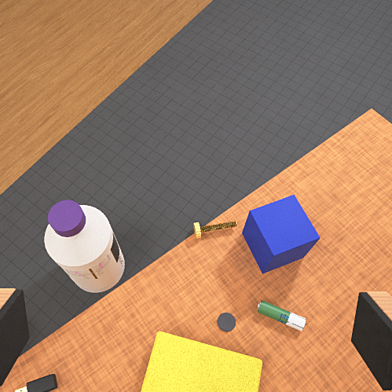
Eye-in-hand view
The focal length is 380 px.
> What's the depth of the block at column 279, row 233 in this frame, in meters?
About 0.405 meters from the camera.
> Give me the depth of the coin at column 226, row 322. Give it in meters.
It's 0.420 meters away.
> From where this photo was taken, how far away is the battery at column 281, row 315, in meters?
Maybe 0.414 meters.
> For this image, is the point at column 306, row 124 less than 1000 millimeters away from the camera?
yep
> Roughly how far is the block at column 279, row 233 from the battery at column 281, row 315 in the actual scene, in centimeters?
Straight line: 8.9 centimeters.
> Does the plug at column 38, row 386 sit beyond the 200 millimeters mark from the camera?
yep
